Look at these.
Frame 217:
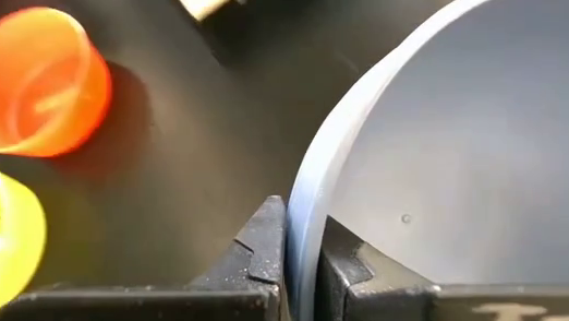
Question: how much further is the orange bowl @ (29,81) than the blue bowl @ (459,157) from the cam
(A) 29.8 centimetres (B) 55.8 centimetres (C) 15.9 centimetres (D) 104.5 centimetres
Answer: C

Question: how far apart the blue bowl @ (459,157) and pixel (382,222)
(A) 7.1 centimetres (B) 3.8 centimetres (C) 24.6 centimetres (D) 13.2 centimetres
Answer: B

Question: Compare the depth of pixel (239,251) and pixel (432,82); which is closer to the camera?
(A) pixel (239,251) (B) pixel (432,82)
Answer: A

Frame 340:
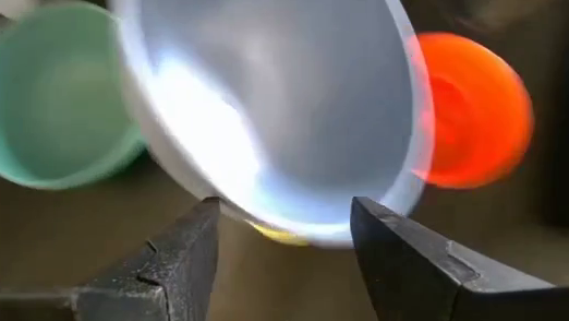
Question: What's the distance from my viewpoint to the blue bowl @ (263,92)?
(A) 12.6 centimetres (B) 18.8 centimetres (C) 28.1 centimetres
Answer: B

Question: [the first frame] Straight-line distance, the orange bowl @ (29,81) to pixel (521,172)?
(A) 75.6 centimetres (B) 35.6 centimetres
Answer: B

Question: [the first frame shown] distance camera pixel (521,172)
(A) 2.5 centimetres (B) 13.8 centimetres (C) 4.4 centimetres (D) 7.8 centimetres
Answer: B

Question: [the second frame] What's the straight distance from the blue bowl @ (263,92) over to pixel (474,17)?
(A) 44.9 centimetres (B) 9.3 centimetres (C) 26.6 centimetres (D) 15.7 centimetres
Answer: C

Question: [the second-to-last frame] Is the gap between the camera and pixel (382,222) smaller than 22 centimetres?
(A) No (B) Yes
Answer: B

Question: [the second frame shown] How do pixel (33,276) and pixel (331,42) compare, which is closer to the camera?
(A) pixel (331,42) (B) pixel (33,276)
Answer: A

